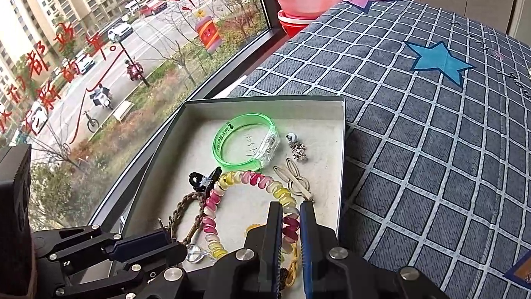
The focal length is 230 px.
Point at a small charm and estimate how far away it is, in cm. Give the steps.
Position in the image: (298, 149)
Opposite edges: (292, 132), (302, 161)
Span in the image = √((302 - 292)² + (161 - 132)²) = 31 px
Real span ≈ 3.4 cm
Depth = focal length × real span / span in the image = 230 × 3.4 / 31 = 25.2 cm
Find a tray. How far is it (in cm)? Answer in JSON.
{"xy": [317, 118], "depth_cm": 26.5}
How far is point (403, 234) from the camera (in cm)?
17.9
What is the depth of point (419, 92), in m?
0.268
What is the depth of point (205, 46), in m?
0.945
